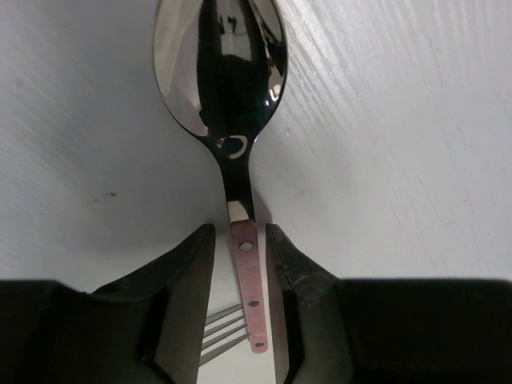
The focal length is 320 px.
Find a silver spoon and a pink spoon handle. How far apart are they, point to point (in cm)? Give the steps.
Silver spoon: at (221, 56), depth ~ 9.9 cm
Pink spoon handle: at (244, 232), depth ~ 14.4 cm
Difference in the image plane ~ 6.1 cm
Depth difference = 14.4 - 9.9 = 4.5 cm
Straight-line distance = sqrt(difference in the image plane**2 + depth difference**2) = sqrt(6.1**2 + 4.5**2) = 7.6 cm
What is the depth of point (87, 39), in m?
0.10
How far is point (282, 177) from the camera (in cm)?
13.7
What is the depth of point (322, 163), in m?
0.14
